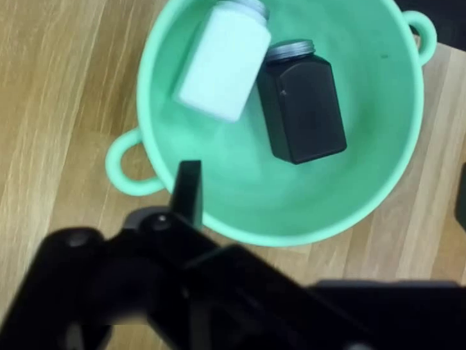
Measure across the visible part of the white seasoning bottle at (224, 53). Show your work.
Actual size ≈ 3.6 cm
Edges: (196, 42), (260, 67)
Apparent size = sqrt((260 - 196)^2 + (67 - 42)^2) = 69 px
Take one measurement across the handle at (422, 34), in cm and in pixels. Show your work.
Actual size ≈ 2.8 cm
Edges: (414, 11), (431, 56)
Apparent size = sqrt((431 - 414)^2 + (56 - 11)^2) = 48 px
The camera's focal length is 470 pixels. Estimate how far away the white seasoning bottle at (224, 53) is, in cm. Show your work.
Distance from the camera = focal length * actual size / apparent size = 470 * 3.6 / 69 = 24.5 cm
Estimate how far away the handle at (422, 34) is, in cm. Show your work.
Distance from the camera = focal length * actual size / apparent size = 470 * 2.8 / 48 = 27.4 cm
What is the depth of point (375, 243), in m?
0.33
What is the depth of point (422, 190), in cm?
33.5
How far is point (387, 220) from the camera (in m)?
0.33
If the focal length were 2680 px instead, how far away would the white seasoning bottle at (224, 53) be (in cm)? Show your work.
Distance from the camera = focal length * actual size / apparent size = 2680 * 3.6 / 69 = 139.8 cm
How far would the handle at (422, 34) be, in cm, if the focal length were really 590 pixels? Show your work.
Distance from the camera = focal length * actual size / apparent size = 590 * 2.8 / 48 = 34.4 cm
